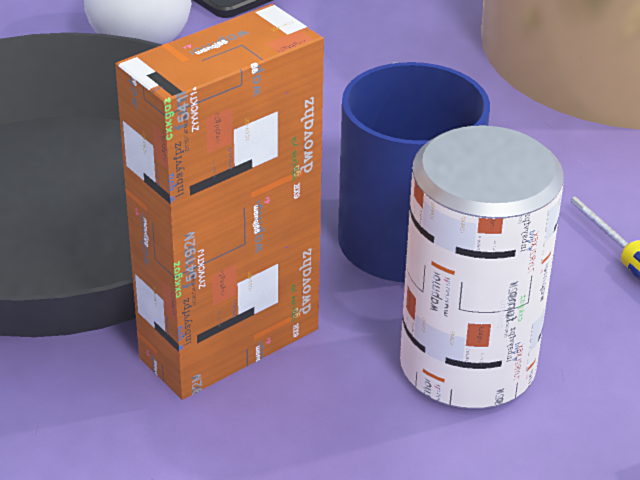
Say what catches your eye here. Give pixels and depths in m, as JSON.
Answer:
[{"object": "box", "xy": [223, 194], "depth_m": 0.658}]

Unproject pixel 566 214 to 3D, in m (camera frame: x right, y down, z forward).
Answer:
(0.136, -0.014, 0.831)

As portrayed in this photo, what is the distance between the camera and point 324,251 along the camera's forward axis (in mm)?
803

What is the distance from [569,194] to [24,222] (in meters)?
0.301

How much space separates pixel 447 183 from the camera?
2.121ft

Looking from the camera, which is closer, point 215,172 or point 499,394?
point 215,172

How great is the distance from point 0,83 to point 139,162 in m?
0.263

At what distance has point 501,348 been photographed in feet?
2.246

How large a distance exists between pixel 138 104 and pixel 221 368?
5.99 inches

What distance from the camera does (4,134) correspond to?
0.876 m

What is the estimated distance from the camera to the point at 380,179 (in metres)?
0.748

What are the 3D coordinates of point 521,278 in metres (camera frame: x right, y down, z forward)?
(0.088, 0.017, 0.661)

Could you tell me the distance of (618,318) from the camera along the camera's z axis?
0.764 metres

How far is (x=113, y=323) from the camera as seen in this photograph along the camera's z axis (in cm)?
75.2

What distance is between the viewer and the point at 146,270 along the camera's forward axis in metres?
0.687

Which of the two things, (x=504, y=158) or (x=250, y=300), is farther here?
(x=250, y=300)

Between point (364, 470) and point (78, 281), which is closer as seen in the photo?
point (364, 470)

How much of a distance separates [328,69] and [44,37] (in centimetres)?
17.7
